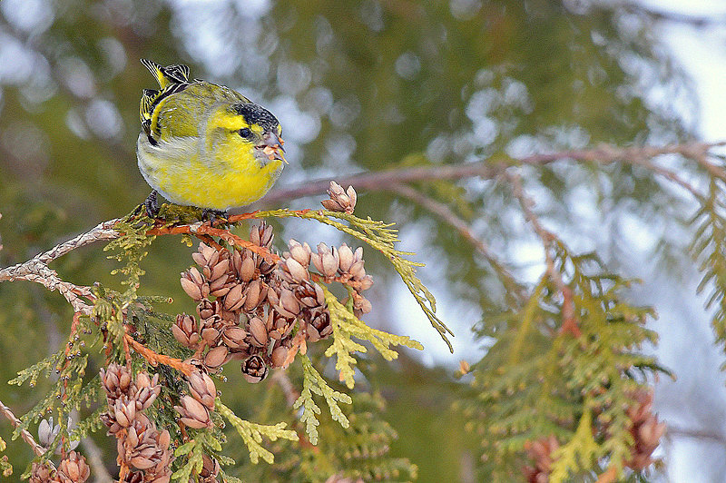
Compare the depth of the brown twig at 549,261 and the cluster of cones at 264,301; which is closer to the camera? the cluster of cones
Give me a length estimate for the cluster of cones at 264,301. about 6 cm
